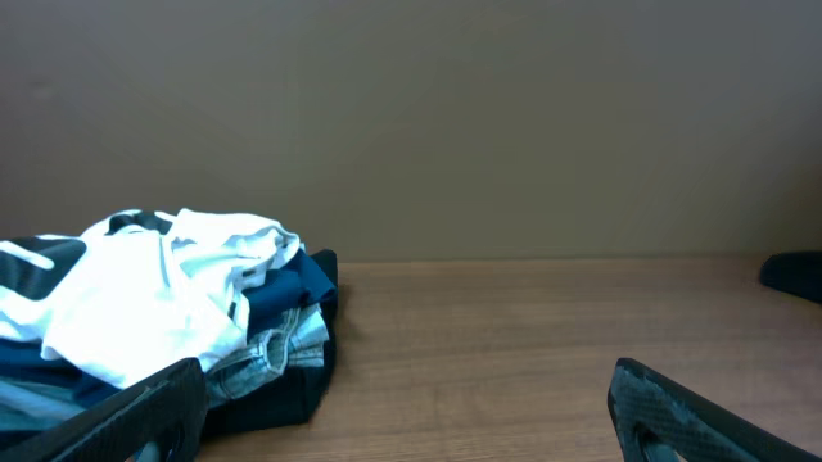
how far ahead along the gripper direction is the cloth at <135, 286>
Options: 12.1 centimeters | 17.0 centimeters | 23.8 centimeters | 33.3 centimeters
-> 17.0 centimeters
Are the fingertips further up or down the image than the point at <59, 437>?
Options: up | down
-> up
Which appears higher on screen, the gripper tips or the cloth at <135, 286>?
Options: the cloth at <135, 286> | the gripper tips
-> the cloth at <135, 286>
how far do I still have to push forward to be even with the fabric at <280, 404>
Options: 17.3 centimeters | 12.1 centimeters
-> 17.3 centimeters
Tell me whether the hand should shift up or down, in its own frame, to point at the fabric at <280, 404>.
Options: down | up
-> down
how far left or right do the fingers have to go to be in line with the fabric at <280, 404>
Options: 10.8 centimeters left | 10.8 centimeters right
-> 10.8 centimeters left
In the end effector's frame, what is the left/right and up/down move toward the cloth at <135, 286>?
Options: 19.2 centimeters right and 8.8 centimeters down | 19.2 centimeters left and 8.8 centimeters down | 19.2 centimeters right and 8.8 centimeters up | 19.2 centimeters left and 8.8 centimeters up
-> 19.2 centimeters left and 8.8 centimeters down
